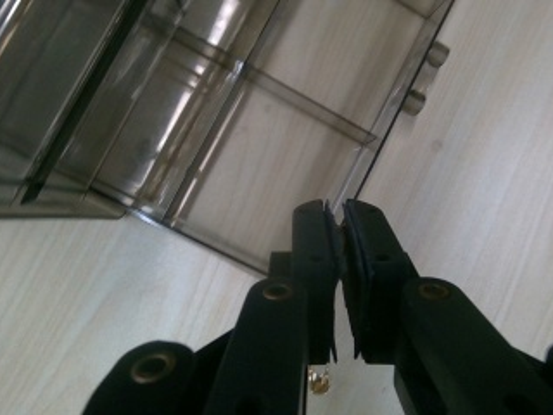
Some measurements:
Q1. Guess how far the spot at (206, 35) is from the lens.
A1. 17.4 centimetres

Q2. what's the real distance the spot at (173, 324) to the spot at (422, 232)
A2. 12.4 centimetres

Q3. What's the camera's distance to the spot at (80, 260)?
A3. 17.0 centimetres

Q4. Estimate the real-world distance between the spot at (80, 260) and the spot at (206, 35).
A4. 11.6 centimetres

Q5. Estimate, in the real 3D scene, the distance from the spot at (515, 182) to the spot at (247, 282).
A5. 14.2 centimetres

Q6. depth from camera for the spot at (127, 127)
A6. 17.2 centimetres

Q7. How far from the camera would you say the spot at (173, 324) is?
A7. 17.2 centimetres

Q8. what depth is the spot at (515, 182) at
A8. 18.1 centimetres

